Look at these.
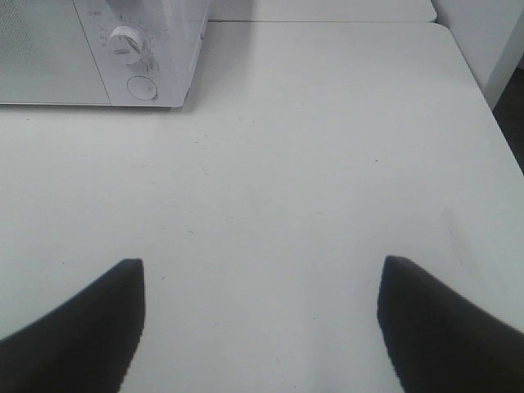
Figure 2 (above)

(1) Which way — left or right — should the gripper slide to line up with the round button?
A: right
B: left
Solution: B: left
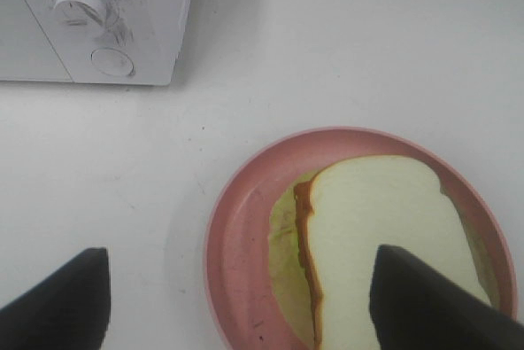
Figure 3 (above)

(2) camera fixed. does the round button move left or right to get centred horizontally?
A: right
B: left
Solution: A: right
